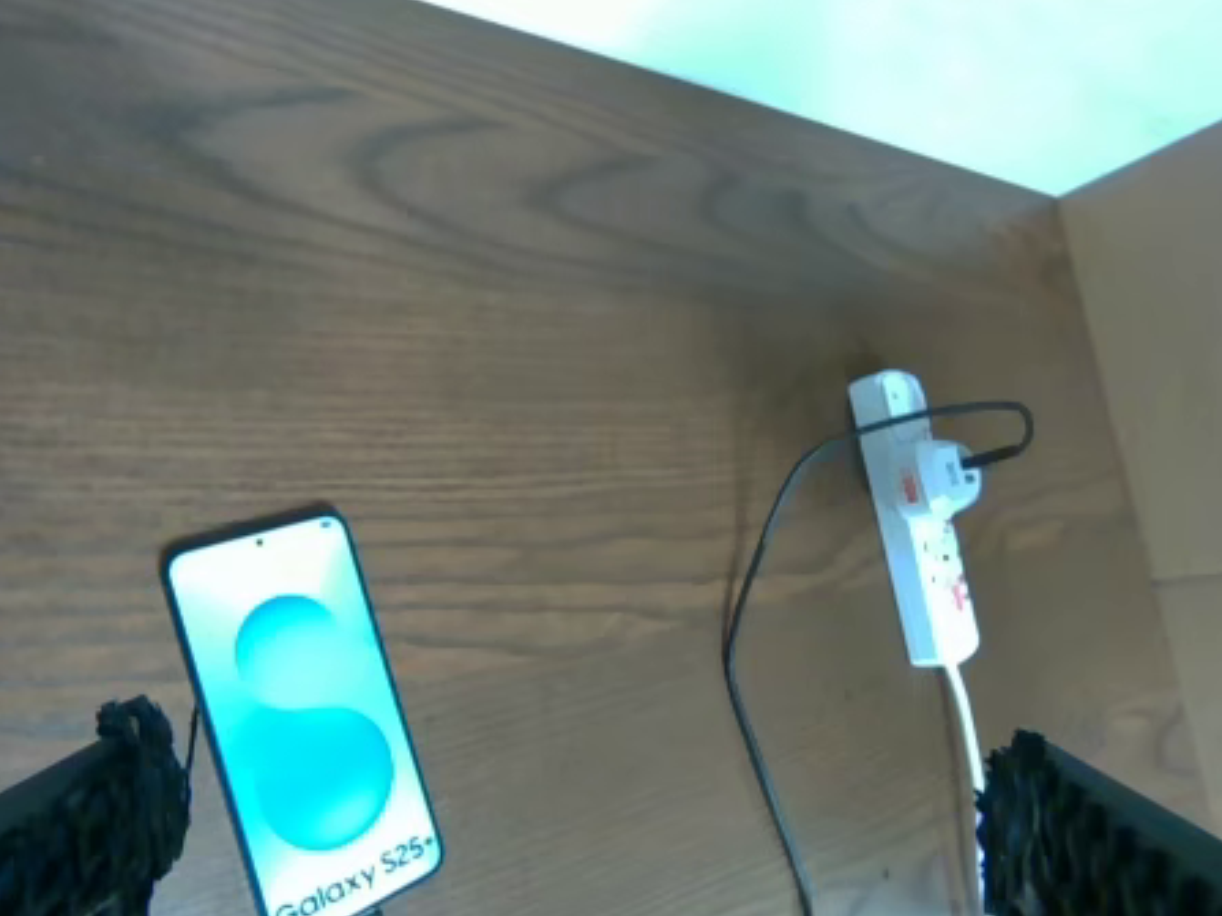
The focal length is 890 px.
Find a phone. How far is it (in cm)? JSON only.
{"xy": [263, 578], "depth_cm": 35.2}
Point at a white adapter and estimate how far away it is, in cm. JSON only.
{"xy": [925, 488], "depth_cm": 57.1}
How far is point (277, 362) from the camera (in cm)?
38.3
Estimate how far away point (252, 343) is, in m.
0.38
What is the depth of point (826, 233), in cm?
65.9
